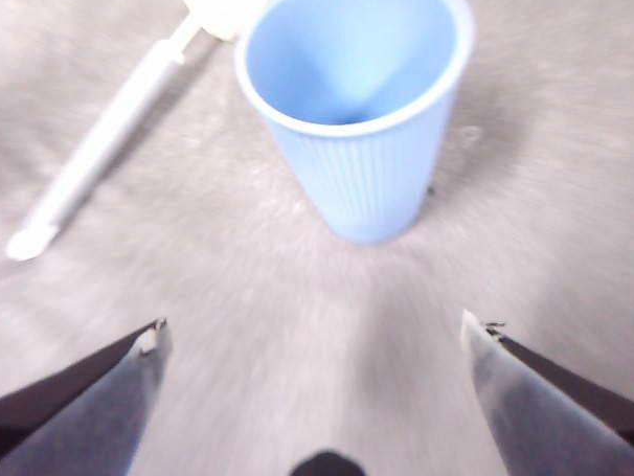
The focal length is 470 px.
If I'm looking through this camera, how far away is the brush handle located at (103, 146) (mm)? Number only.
302

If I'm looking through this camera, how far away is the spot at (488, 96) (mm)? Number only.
279

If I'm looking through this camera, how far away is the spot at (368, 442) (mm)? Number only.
86

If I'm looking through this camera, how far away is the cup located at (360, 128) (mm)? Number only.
150

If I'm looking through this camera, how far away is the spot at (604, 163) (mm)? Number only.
247

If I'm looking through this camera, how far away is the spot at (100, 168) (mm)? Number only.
302

